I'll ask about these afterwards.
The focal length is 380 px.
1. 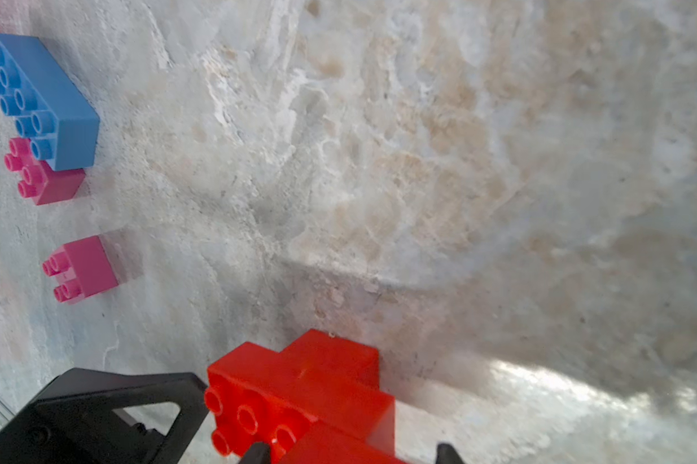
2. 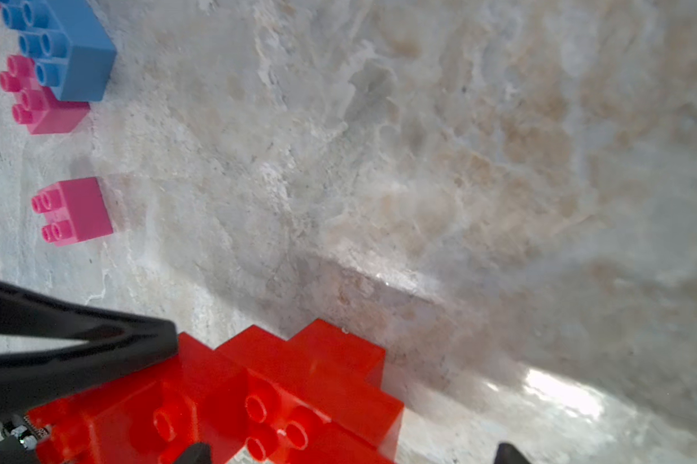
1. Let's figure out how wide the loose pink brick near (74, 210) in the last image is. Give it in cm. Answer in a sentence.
The real-world width of the loose pink brick near (74, 210) in the last image is close to 3.2 cm.
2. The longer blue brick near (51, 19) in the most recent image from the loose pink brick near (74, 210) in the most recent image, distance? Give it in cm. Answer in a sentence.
In the real scene, the longer blue brick near (51, 19) in the most recent image and the loose pink brick near (74, 210) in the most recent image are separated by 8.6 cm, point to point.
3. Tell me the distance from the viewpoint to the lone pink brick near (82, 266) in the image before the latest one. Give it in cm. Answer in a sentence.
The camera is separated from the lone pink brick near (82, 266) in the image before the latest one by 22.2 cm.
